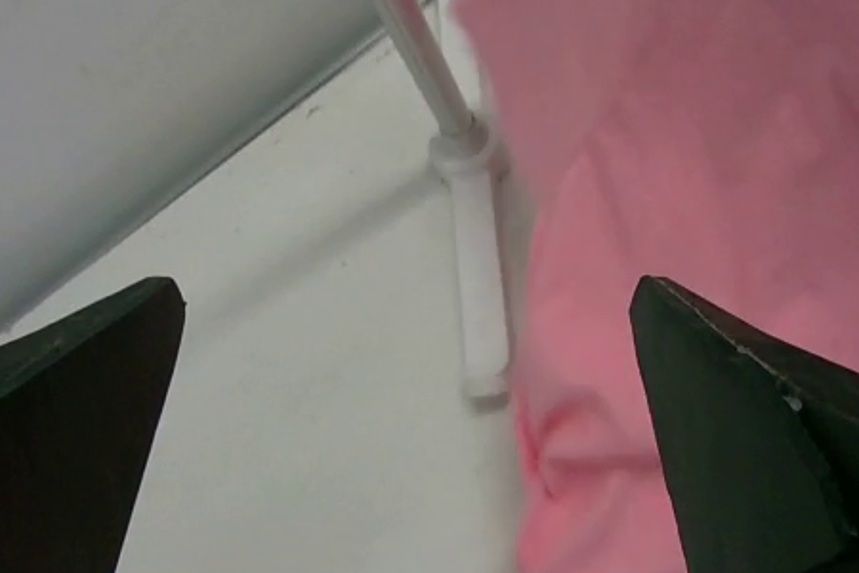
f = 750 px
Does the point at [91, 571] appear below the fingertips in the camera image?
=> yes
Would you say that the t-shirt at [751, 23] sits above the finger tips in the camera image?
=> yes
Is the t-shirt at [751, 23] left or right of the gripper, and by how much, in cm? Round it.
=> 14 centimeters right
